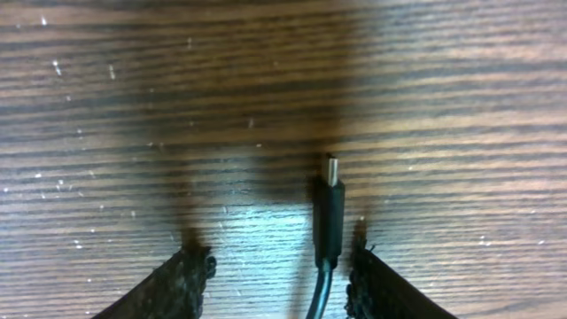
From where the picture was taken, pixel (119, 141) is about 8 cm away.
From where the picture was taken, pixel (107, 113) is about 8 cm away.
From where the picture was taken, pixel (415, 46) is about 7 cm away.
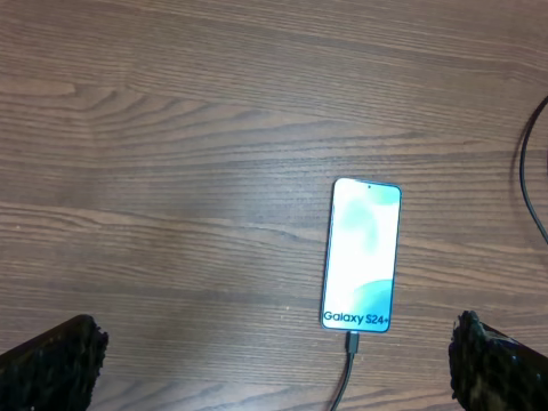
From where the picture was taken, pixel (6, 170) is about 36 cm away.
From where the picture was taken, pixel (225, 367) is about 38 cm away.
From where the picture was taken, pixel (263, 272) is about 39 cm away.
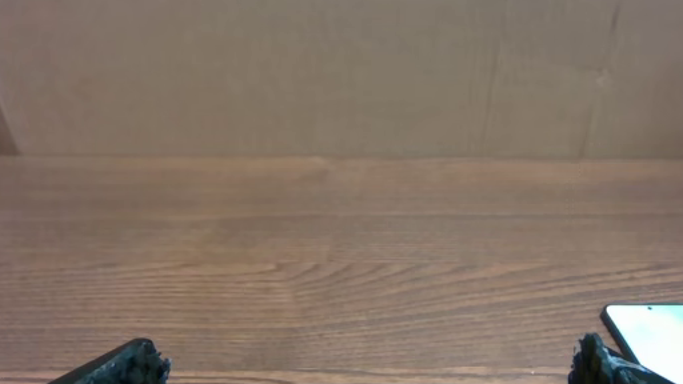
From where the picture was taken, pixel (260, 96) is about 61 cm away.
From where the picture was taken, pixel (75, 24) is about 58 cm away.
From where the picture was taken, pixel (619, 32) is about 54 cm away.
